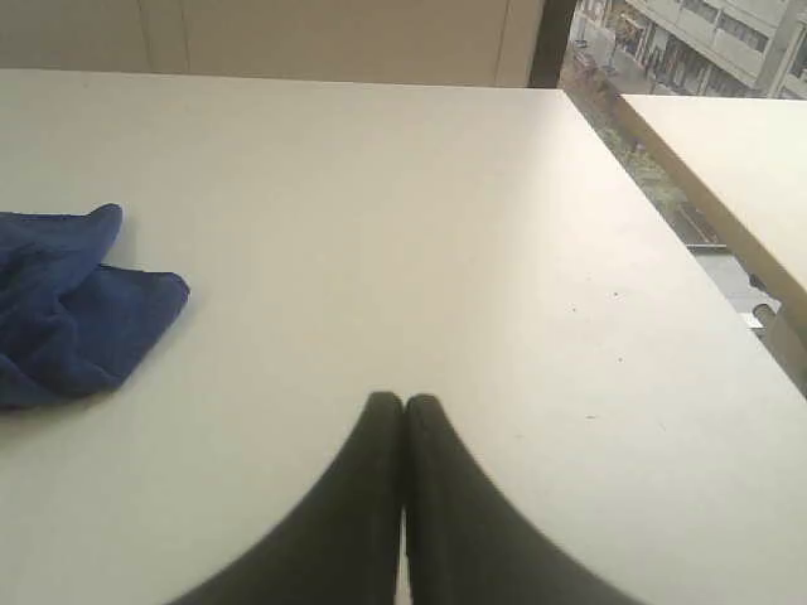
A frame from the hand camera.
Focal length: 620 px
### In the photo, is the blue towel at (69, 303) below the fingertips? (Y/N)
N

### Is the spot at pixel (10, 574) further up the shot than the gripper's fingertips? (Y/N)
N

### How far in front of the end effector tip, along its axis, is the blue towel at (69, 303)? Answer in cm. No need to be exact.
22 centimeters

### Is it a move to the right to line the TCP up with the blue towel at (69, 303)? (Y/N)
N

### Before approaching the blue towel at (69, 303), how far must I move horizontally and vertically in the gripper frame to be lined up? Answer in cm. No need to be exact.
left by 18 centimeters, down by 6 centimeters

